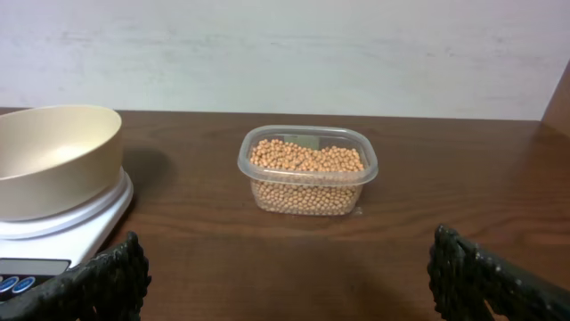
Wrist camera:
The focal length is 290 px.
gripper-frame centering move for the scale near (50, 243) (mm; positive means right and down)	[-230, 122]
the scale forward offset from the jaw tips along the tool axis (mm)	148
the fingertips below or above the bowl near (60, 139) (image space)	below
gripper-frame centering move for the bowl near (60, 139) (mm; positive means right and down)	[-286, 58]
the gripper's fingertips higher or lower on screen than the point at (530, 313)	higher
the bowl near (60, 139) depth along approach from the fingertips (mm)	269
